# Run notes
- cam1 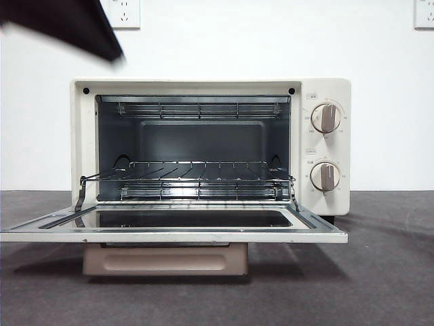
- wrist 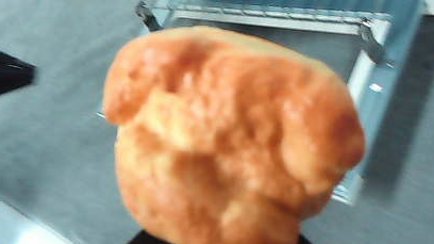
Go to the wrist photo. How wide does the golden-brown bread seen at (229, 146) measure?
Width-wise, the golden-brown bread seen at (229, 146) comes in at 5 cm.

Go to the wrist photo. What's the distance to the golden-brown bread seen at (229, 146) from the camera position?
Looking through the camera, the golden-brown bread seen at (229, 146) is about 8 cm away.

